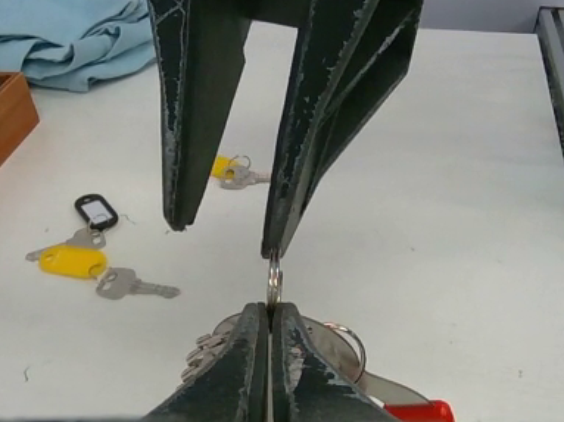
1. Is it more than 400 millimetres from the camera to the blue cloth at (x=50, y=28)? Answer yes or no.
yes
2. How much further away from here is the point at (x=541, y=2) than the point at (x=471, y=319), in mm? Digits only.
341
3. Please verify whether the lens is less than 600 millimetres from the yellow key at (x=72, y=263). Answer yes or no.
yes
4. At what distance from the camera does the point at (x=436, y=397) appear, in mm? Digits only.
287
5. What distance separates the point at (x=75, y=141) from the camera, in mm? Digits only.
495
